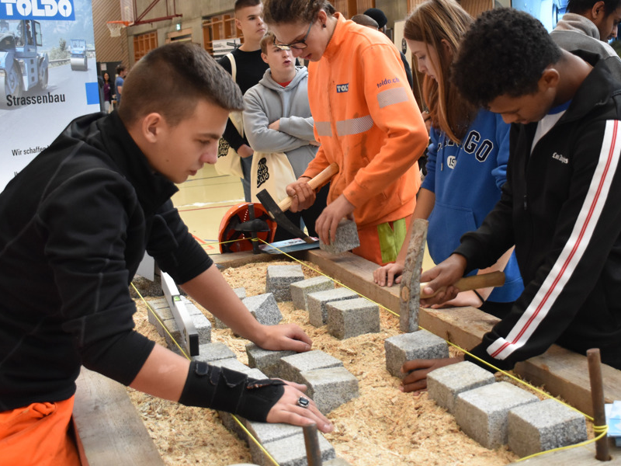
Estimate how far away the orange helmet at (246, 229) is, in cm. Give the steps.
Opposite edges: (219, 228), (276, 227)
Physical span ~ 28.4 cm
Span in the image = sqrt((276 - 219)**2 + (228 - 227)**2) = 57 px
Focal length ~ 630 px
Distance = focal length * physical span / span in the image = 630 * 28.4 / 57 = 313.9 cm
